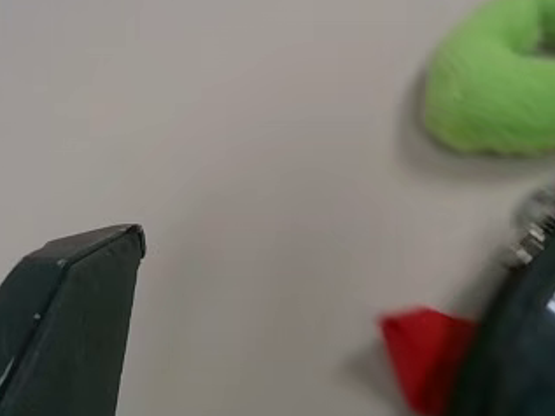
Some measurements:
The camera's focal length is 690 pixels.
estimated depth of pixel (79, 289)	8 centimetres
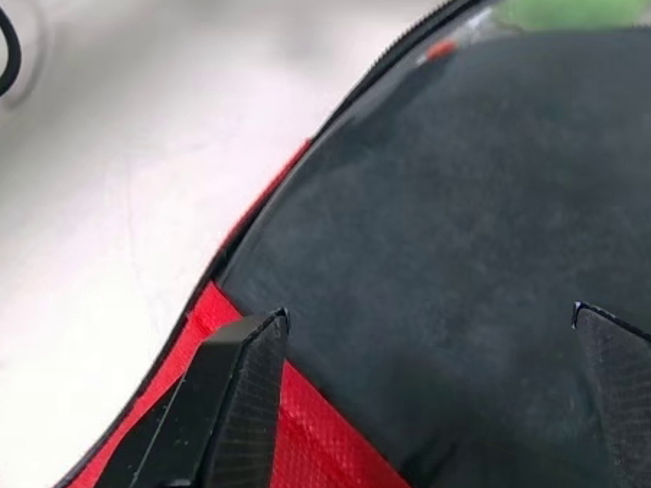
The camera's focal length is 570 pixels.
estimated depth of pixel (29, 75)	27 centimetres
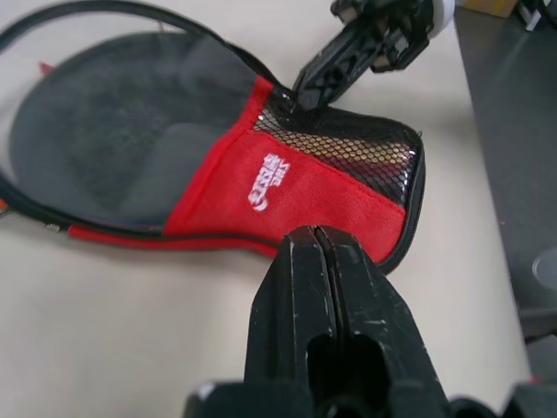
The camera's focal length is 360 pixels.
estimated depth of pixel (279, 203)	20 centimetres
